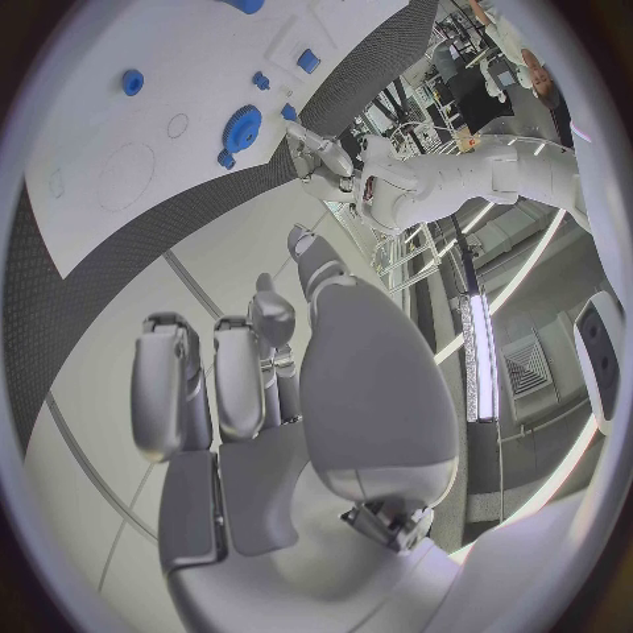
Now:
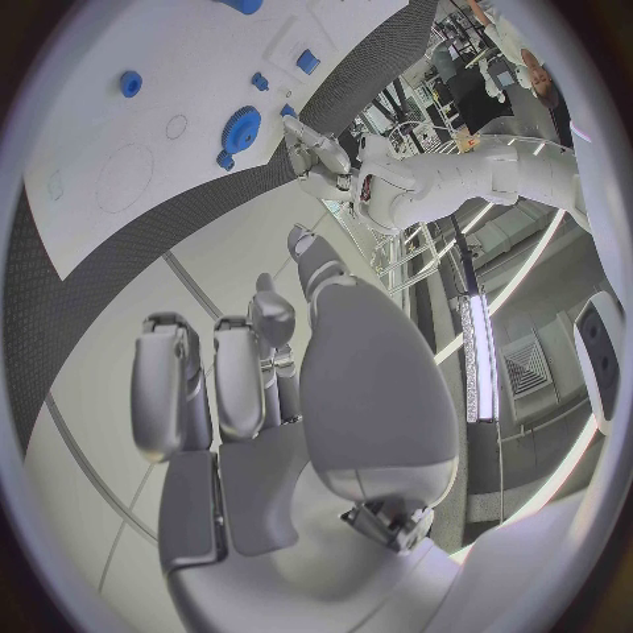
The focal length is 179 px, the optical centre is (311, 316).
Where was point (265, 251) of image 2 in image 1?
[266, 250]
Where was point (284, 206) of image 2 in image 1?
[284, 205]
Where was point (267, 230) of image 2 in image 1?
[267, 229]
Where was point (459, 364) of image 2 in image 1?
[459, 364]
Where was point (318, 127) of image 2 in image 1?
[319, 128]
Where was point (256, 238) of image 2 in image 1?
[256, 237]
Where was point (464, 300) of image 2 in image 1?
[465, 299]
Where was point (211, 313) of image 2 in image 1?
[212, 312]
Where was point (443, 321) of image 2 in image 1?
[443, 320]
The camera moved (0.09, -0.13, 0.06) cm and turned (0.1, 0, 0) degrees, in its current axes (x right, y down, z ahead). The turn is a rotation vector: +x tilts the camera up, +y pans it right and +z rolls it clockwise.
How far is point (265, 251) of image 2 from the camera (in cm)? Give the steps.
Same point in image 1: (266, 250)
Lens distortion: too large to triangulate
Estimated depth ≈ 104.8 cm
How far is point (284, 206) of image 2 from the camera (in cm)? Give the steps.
Same point in image 1: (284, 205)
Lens distortion: too large to triangulate
Estimated depth ≈ 115.8 cm
